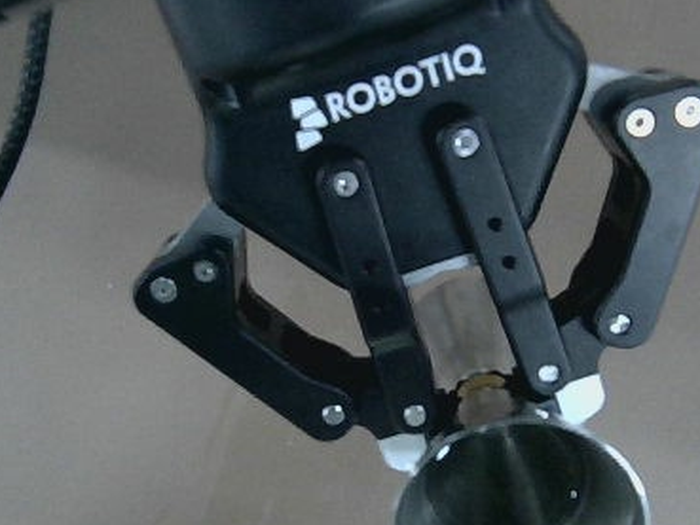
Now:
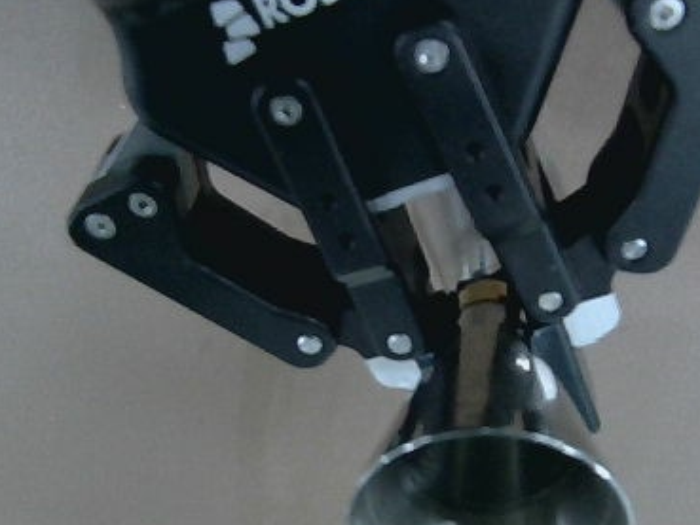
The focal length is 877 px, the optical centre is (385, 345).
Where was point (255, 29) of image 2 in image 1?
[323, 122]
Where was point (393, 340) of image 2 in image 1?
[409, 412]
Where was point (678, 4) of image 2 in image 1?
[648, 115]
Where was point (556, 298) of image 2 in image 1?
[554, 371]
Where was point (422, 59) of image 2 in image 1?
[457, 143]
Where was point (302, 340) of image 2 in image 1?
[327, 411]
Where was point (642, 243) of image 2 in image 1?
[624, 319]
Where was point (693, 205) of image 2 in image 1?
[664, 285]
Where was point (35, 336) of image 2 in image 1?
out of view
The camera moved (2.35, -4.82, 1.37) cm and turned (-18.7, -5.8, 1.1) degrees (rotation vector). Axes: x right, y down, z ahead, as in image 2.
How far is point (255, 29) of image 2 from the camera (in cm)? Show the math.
In image 1: (323, 122)
Lens distortion: small
Without the rotation = (323, 122) rotated by (18.7, 5.8, -1.1) degrees = (402, -222)
Shift in y = -222 − 29 = -251 px
Pixels from centre = -222 − 345 = -567 px
Depth = (focal length × move down − pixels from centre × move ahead) / shift = (877 × (-4.82) − (-567) × 1.37) / (-251) = (-4227.14 − (-776.79)) / (-251) = -3450.35 / (-251) = 13.7 cm
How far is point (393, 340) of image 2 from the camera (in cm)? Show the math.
In image 1: (409, 412)
Lens distortion: small
Without the rotation = (409, 412) rotated by (18.7, 5.8, -1.1) degrees = (500, 119)
Shift in y = 119 − 340 = -221 px
Pixels from centre = 119 − 345 = -226 px
Depth = (focal length × move down − pixels from centre × move ahead) / shift = (877 × (-4.82) − (-226) × 1.37) / (-221) = (-4227.14 − (-309.62)) / (-221) = -3917.52 / (-221) = 17.7 cm
